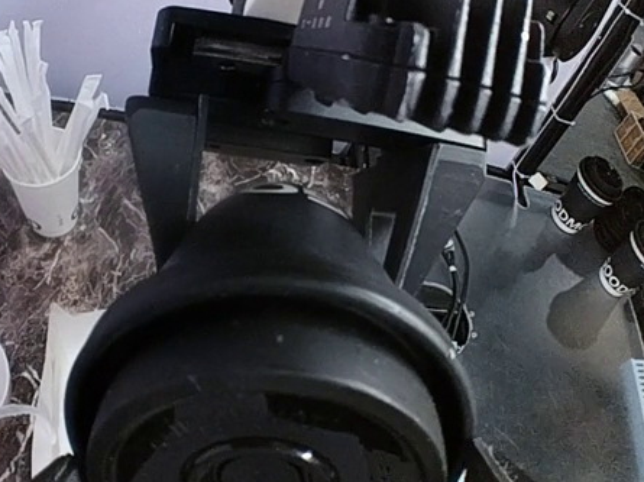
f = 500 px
Query: Would you say pixel (501, 165) is behind pixel (6, 349), depth-wise, from the camera's view? Answer yes or no.
Result: yes
Query: Which is farther away in this picture, pixel (78, 474) or pixel (6, 239)? Answer in a sentence.
Result: It's pixel (6, 239).
Query: Looking at this photo, what's the depth of pixel (16, 301)? Tell me briefly.
Result: About 0.467 m from the camera.
Query: I want to know how far pixel (501, 421) is from the camera. Answer in a sentence.
Result: Pixel (501, 421) sits about 0.549 m away.
Query: Estimate the distance between the camera and pixel (418, 364). Tell me briefly.
Result: Estimated at 0.087 m.
